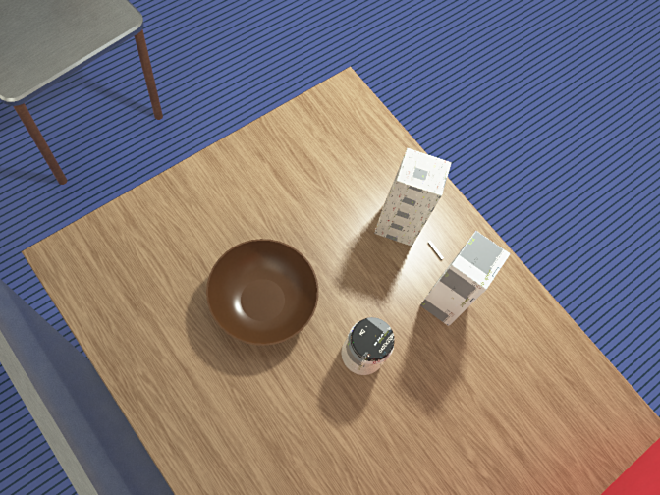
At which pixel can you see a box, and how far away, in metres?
(412, 196), 1.063 metres

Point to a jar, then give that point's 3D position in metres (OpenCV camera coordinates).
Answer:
(367,346), at (0.060, 0.157, 1.028)

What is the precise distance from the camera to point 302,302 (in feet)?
3.738

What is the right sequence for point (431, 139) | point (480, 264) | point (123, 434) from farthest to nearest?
1. point (431, 139)
2. point (123, 434)
3. point (480, 264)

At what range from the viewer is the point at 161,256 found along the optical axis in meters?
1.166

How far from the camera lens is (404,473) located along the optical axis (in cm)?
106.8

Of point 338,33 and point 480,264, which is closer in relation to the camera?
point 480,264

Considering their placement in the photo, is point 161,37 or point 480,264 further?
point 161,37

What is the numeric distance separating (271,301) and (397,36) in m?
1.585

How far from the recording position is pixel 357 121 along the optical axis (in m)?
1.321

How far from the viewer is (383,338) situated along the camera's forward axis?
1036 mm

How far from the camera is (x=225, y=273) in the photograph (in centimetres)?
113.7

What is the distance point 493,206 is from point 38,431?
61.18 inches

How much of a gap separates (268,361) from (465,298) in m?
0.351

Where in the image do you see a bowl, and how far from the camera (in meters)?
(262, 292), 1.157 meters

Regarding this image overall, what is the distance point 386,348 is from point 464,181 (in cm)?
129.6

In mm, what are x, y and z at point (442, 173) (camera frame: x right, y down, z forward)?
(182, -120, 1048)

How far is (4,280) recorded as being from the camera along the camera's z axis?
1912 mm

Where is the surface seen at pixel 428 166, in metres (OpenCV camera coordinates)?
(0.160, -0.132, 1.050)

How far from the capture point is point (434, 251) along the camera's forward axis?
1.224m
